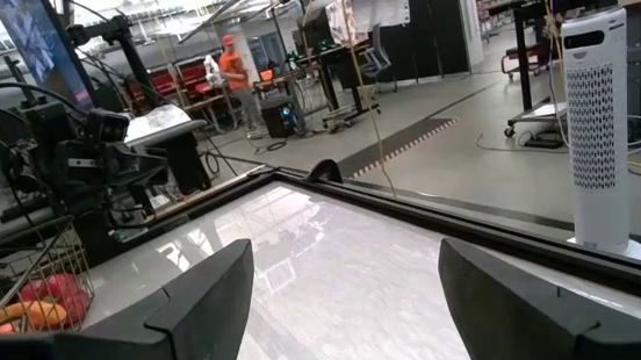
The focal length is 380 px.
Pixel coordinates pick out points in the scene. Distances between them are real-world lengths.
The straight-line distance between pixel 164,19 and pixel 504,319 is 17.4 ft.
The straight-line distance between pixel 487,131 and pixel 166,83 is 12.1 ft.
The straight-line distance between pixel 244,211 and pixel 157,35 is 15.3 ft.
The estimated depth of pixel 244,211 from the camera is 2.3 ft.
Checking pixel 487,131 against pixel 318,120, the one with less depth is pixel 487,131.
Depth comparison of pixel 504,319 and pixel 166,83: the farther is pixel 166,83.
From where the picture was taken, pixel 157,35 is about 15.0 ft away.
